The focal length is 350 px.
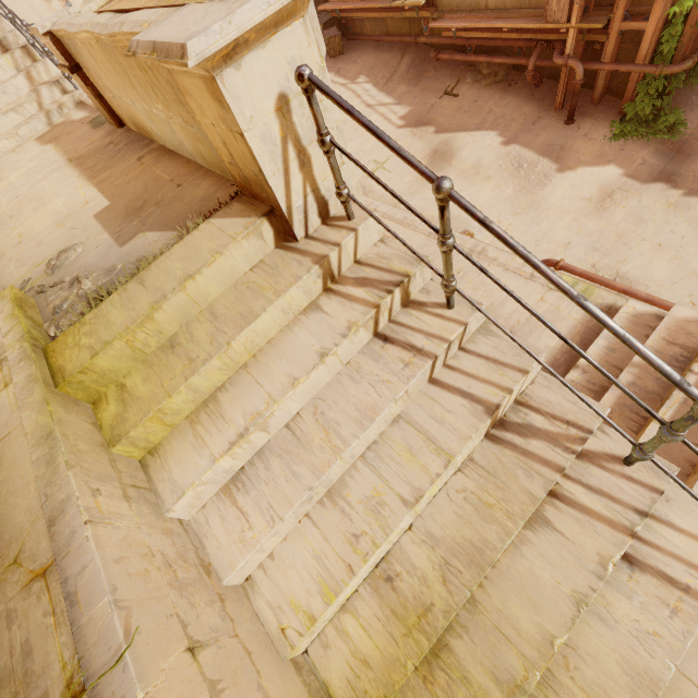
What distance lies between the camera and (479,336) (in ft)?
8.32

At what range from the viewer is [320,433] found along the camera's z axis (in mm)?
2281

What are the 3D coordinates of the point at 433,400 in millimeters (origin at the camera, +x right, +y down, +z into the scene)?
(577, 353, 2381)

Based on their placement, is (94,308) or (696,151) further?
(696,151)

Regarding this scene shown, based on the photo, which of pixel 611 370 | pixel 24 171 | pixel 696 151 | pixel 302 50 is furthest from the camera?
pixel 696 151

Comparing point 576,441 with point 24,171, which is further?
point 24,171

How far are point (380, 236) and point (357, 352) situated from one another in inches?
38.1

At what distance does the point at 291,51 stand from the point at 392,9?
13.1 metres

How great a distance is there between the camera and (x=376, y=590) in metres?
2.12

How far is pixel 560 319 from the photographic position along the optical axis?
532cm

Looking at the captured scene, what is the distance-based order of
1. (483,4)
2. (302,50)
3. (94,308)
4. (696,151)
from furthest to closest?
(483,4) → (696,151) → (94,308) → (302,50)

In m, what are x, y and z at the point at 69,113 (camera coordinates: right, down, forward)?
(-5.00, -4.20, 6.24)

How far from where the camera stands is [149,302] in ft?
7.82

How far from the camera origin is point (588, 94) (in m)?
9.09

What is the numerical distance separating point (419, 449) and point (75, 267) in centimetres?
339

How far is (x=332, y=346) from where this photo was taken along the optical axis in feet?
7.72

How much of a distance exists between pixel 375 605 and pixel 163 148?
4975 millimetres

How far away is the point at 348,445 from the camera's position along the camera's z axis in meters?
2.19

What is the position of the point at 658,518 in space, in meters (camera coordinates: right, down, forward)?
(2.01, 1.10, 2.27)

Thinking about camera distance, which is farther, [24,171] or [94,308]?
[24,171]

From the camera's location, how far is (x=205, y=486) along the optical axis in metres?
2.17

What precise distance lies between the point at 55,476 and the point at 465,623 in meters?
2.41

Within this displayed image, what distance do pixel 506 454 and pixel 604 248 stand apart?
7.72 metres
